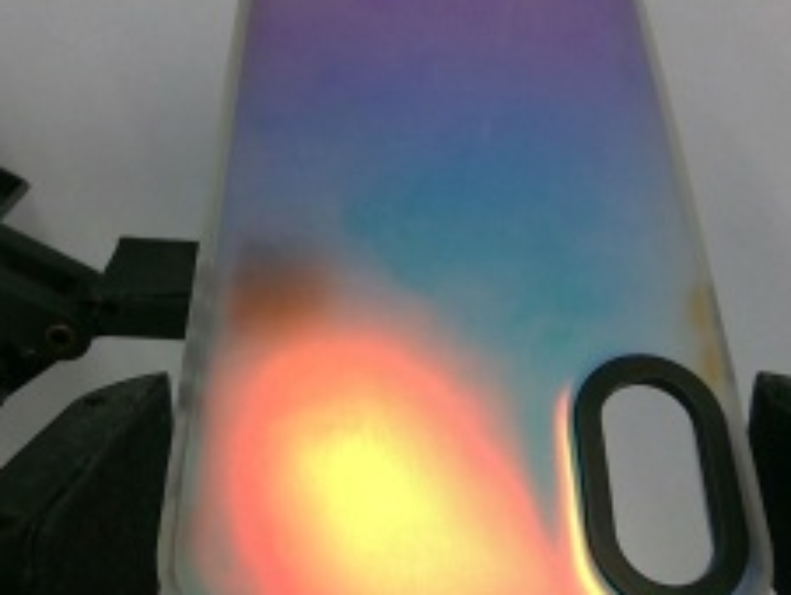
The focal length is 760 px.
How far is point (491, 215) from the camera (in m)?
0.097
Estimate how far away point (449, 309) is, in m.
0.090
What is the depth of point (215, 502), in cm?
8.0
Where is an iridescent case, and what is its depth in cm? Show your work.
Location: (453, 278)
Edges: (197, 302), (712, 302)
Span in pixels = 712 - 197 = 515 px
Real span ≈ 6.1 cm
Depth = focal length × real span / span in pixels = 760 × 6.1 / 515 = 9.0 cm
